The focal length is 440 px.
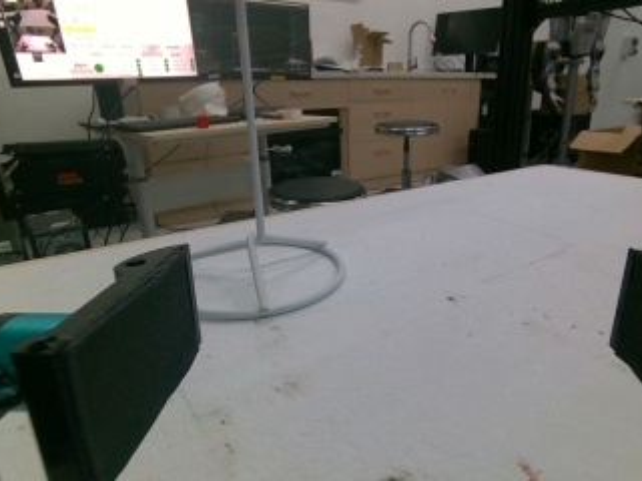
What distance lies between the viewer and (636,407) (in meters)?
0.177

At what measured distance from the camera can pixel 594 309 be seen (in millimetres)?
257

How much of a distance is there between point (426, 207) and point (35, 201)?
2524 millimetres

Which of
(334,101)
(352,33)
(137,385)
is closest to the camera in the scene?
(137,385)

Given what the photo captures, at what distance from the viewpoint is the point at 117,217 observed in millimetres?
2623

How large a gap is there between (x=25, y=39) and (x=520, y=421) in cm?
170.3

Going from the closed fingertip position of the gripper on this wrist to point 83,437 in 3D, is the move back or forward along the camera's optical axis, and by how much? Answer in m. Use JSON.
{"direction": "back", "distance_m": 0.053}

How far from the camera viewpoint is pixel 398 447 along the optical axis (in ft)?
0.547

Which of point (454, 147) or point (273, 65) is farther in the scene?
point (454, 147)

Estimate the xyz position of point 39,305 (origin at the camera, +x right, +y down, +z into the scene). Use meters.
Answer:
(-0.181, 0.042, 0.296)

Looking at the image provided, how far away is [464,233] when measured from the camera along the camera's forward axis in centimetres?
40.1

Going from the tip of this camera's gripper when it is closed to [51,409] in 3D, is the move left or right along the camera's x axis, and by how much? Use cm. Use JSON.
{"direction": "left", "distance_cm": 5.4}

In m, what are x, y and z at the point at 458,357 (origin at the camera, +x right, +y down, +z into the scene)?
(0.071, 0.060, 0.218)

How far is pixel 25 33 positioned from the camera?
138.6 centimetres

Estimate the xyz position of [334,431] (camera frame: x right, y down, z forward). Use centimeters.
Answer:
(0.6, 7.8, 17.7)

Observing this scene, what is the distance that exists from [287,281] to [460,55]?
372.6 cm

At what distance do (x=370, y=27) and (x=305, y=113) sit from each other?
3.419 ft

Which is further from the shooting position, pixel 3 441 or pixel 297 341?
pixel 297 341

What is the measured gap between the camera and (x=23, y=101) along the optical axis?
262.9 centimetres

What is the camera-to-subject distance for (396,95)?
3.116 metres

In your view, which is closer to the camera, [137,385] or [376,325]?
[137,385]

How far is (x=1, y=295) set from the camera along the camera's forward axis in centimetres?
31.5

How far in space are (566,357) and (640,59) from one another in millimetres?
5480

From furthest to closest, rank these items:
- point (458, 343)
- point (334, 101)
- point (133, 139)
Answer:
point (334, 101) > point (133, 139) > point (458, 343)

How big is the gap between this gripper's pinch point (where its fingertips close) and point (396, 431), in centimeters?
9.7

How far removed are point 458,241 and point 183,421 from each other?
0.895ft

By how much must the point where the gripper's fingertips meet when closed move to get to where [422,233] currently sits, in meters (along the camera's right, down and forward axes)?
(0.075, -0.013, 0.294)
